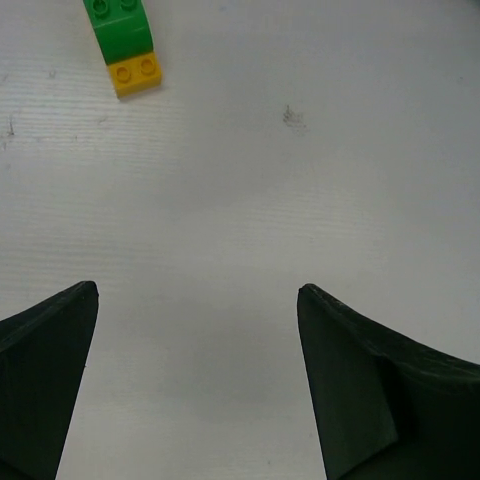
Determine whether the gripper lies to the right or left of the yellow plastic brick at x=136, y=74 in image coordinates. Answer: right
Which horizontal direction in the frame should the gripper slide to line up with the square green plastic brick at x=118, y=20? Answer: left
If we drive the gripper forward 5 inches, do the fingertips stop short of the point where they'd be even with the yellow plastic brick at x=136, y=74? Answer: yes
